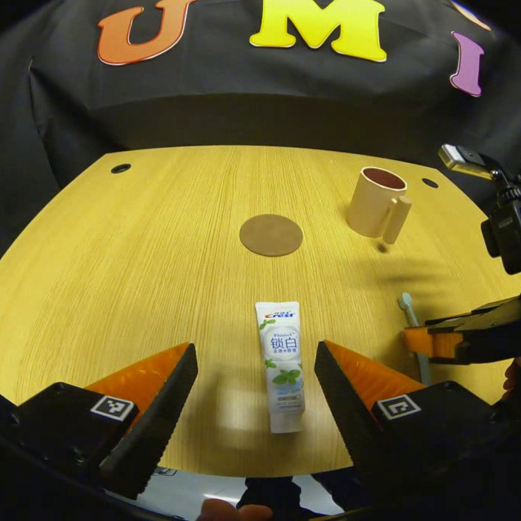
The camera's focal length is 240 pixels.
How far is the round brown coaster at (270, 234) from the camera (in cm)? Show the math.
Actual size: about 8.8 cm
Edges: (240, 235), (302, 235)
Apparent size = 302 - 240 = 62 px
Distance = focal length * actual size / apparent size = 240 * 8.8 / 62 = 34.1 cm
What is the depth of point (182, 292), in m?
0.27
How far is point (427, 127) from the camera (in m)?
0.51
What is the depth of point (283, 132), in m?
0.57
